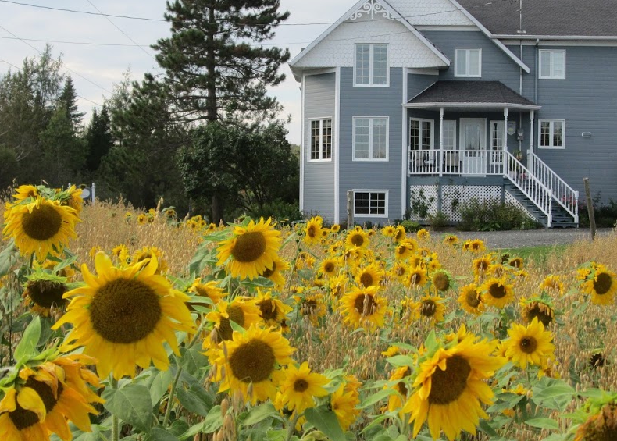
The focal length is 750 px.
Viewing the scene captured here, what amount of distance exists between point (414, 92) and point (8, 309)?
77.3ft

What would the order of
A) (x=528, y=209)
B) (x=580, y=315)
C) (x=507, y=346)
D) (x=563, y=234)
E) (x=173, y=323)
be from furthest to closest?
1. (x=528, y=209)
2. (x=563, y=234)
3. (x=580, y=315)
4. (x=507, y=346)
5. (x=173, y=323)

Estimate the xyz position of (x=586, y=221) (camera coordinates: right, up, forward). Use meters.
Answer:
(8.80, -0.02, 23.94)

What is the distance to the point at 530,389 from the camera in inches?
106

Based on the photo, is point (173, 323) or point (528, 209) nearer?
point (173, 323)

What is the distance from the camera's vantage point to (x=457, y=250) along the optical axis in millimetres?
9739

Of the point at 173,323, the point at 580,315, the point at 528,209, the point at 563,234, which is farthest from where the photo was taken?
the point at 528,209

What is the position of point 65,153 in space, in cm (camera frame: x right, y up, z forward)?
(-1397, 387, 4338)

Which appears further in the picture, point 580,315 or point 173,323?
point 580,315

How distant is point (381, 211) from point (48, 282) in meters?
23.2

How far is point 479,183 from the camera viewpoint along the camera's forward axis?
24.5 metres

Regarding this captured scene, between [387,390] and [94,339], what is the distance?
625 millimetres

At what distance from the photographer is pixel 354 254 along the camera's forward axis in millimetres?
5100

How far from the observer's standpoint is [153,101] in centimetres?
3488

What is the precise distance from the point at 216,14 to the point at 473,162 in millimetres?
15738

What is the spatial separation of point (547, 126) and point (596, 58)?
2.88 m

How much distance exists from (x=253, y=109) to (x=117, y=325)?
3481cm

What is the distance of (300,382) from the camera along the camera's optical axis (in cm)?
176

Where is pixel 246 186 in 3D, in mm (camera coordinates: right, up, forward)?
(-2410, 1336, 29273)

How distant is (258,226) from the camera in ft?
8.71

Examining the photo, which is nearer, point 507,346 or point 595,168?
point 507,346

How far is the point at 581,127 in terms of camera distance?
1034 inches

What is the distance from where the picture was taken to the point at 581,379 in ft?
11.7
